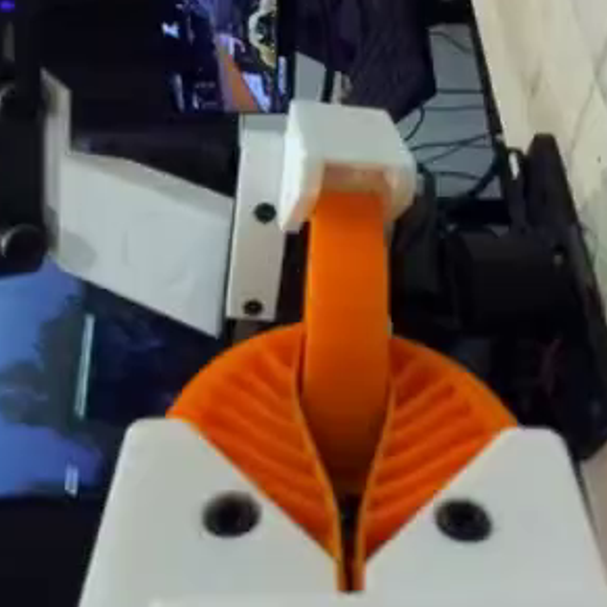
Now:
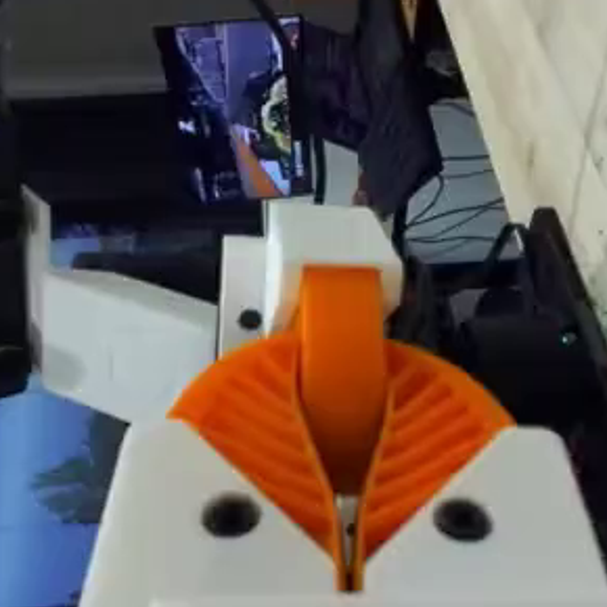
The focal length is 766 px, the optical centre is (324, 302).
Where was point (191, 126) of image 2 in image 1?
[175, 30]
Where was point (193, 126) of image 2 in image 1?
[177, 31]
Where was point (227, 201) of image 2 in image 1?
[205, 113]
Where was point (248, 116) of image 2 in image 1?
[234, 25]
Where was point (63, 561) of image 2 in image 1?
[14, 457]
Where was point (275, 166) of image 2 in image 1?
[257, 81]
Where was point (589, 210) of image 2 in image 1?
[590, 138]
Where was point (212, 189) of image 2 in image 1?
[191, 98]
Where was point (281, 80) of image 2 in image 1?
out of view
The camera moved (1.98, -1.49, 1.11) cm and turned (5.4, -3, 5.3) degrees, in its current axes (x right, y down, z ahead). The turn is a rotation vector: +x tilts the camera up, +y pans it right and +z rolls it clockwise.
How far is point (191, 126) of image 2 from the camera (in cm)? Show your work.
Same point in image 1: (175, 30)
Lens distortion: small
With the camera's turn undone = (175, 30) rotated by (-5.4, 3, -5.3) degrees = (199, 123)
Shift in x = 199 - 191 = 8 px, too small to triangulate
Estimated depth ≈ 198.6 cm
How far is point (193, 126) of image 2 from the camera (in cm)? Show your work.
Same point in image 1: (177, 31)
Lens distortion: small
With the camera's turn undone = (177, 31) rotated by (-5.4, 3, -5.3) degrees = (201, 124)
Shift in x = 201 - 193 = 8 px, too small to triangulate
Estimated depth ≈ 198.6 cm
